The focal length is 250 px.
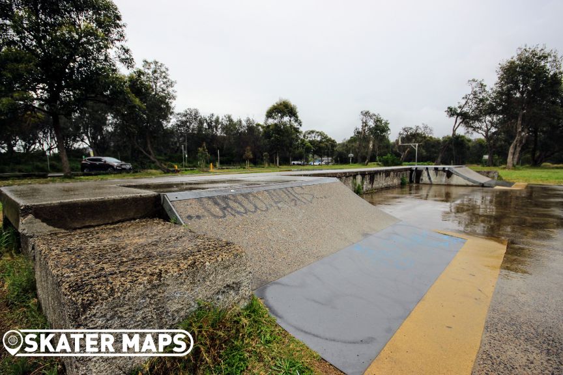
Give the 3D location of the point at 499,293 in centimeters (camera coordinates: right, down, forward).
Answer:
(249, 122, 282)

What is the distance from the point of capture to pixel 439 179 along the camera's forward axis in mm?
16938

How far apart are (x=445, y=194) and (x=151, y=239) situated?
1344cm

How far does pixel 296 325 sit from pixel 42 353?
1.78 metres

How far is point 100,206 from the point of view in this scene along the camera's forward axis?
2713 millimetres

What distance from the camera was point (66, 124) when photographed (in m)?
33.1

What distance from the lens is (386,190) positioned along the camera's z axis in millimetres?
13711

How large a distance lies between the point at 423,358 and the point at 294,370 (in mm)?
1009

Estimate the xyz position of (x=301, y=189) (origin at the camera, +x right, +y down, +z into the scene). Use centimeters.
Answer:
(42, 3, 527)

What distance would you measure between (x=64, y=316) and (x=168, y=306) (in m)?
0.52

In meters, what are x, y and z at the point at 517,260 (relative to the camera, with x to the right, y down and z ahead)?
(3.72, 1.14, 3.88)

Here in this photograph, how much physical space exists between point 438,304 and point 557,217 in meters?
7.35

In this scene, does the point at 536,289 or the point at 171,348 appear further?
the point at 536,289

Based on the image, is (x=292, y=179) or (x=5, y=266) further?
(x=292, y=179)

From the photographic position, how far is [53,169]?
26547mm

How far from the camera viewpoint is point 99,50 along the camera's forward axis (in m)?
12.9

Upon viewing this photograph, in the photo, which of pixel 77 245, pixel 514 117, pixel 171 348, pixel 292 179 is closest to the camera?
pixel 171 348

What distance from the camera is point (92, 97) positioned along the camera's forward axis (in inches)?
553

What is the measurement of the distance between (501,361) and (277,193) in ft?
11.4

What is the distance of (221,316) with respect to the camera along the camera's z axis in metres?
1.75

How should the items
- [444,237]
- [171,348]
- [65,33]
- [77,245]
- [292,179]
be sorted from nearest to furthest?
[171,348], [77,245], [444,237], [292,179], [65,33]

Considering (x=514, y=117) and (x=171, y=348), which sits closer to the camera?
(x=171, y=348)

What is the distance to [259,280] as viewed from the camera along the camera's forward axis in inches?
108
